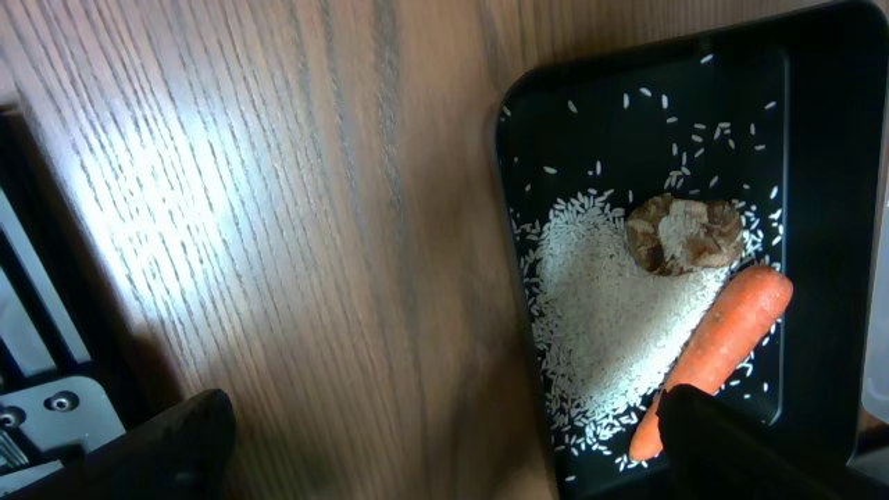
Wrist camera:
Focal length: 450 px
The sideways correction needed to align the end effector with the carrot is 0.16 m to the right.
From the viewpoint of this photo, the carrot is 0.24 m away.
